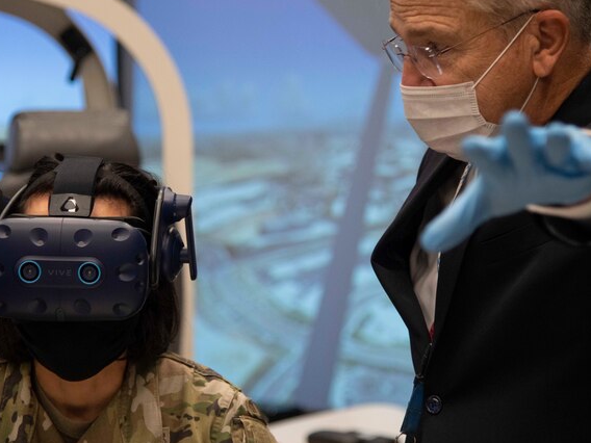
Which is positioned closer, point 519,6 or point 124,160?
point 519,6

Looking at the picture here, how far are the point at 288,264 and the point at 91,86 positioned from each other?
2398 mm

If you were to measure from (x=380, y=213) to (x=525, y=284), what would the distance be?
3.59 metres

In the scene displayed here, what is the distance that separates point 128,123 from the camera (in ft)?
8.60

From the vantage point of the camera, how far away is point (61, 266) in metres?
1.49

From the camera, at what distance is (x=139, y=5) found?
632 centimetres

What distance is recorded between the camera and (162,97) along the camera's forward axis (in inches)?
125

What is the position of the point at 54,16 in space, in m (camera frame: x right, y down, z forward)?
(-0.74, -0.63, 3.24)

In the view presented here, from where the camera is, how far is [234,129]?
580 centimetres

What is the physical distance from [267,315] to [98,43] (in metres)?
2.06

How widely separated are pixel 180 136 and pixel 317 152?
227 centimetres

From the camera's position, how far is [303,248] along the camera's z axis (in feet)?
17.9

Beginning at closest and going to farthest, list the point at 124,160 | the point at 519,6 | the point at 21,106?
the point at 519,6 < the point at 124,160 < the point at 21,106

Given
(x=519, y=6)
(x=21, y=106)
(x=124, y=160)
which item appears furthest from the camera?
(x=21, y=106)

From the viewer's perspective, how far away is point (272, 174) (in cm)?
563

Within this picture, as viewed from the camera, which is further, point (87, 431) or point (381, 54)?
point (381, 54)

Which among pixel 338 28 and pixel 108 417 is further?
pixel 338 28

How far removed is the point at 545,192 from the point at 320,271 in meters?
4.37

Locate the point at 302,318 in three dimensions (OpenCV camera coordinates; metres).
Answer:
(0.03, 0.50, 5.45)

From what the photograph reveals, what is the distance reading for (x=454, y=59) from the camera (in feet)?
5.04

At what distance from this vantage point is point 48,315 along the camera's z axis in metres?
1.51

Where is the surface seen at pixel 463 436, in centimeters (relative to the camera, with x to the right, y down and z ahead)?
(24, 31, 153)

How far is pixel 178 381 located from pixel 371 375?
3340mm
